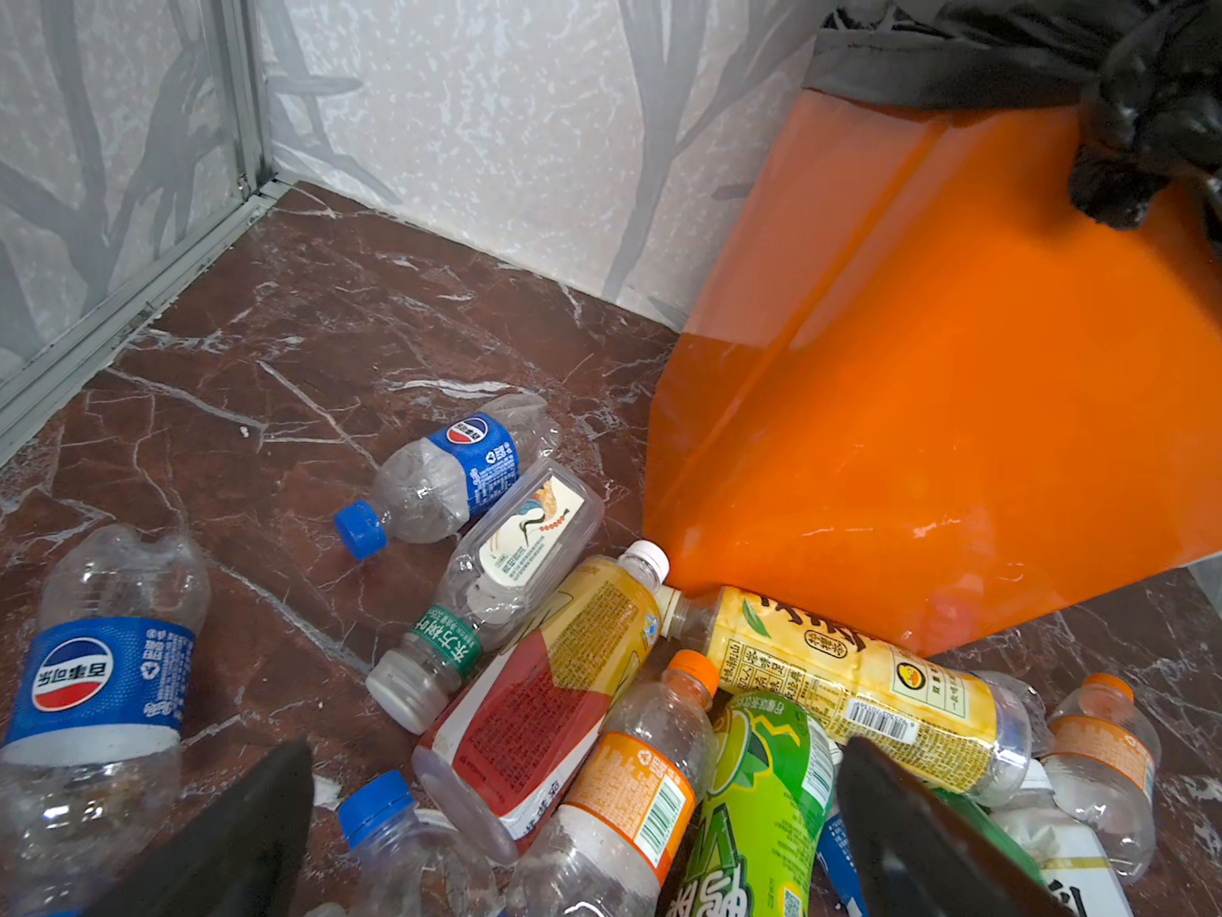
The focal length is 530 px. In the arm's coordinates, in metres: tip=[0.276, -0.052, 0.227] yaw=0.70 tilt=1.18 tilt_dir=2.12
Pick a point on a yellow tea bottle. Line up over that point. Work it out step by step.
Yellow tea bottle: at (946, 723)
Where the gripper would land: (432, 871)
Gap right in the image: about 0.262 m
Gap up in the image: about 0.061 m
Image right, in the arm's axes = (cos(yaw), sin(yaw)) = (cos(0.70), sin(0.70)) = (0.765, 0.644)
Image up, in the arm's axes = (-sin(yaw), cos(yaw)) = (-0.644, 0.765)
Move = gap right * image right + gap up * image up = 0.262 * (0.765, 0.644) + 0.061 * (-0.644, 0.765) = (0.161, 0.215) m
Goal = tip + move = (0.276, -0.052) + (0.161, 0.215) = (0.437, 0.163) m
Length of the move = sqrt(0.161^2 + 0.215^2) = 0.269 m
Lined up already (within 0.02 m)? 0.269 >= 0.02, so no
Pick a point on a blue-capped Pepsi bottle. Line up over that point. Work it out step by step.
Blue-capped Pepsi bottle: at (79, 785)
Where the gripper would land: (432, 871)
Gap right in the image: about -0.135 m
Gap up in the image: about 0.023 m
Image right, in the arm's axes = (cos(yaw), sin(yaw)) = (cos(0.70), sin(0.70)) = (0.765, 0.644)
Image up, in the arm's axes = (-sin(yaw), cos(yaw)) = (-0.644, 0.765)
Move = gap right * image right + gap up * image up = -0.135 * (0.765, 0.644) + 0.023 * (-0.644, 0.765) = (-0.118, -0.069) m
Goal = tip + move = (0.276, -0.052) + (-0.118, -0.069) = (0.158, -0.121) m
Length of the move = sqrt((-0.118)^2 + (-0.069)^2) = 0.137 m
Lined up already (within 0.02 m)? 0.137 >= 0.02, so no
